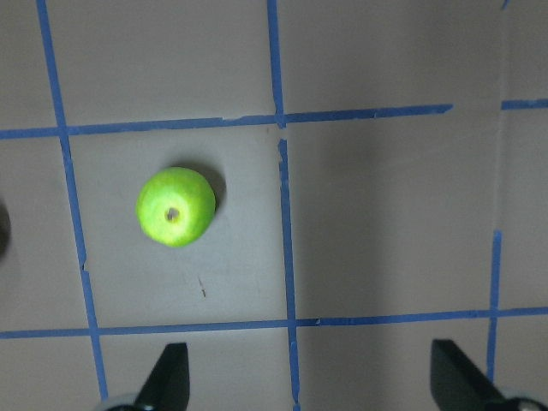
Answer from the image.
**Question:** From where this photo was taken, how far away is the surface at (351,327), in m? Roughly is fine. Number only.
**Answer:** 0.45

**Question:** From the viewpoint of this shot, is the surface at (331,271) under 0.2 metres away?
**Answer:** No.

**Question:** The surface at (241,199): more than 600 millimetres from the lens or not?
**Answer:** No.

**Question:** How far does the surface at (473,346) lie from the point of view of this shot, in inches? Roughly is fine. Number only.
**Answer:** 18

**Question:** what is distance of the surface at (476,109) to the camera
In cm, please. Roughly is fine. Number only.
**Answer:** 40

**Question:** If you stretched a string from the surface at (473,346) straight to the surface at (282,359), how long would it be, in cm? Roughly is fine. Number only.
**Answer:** 22

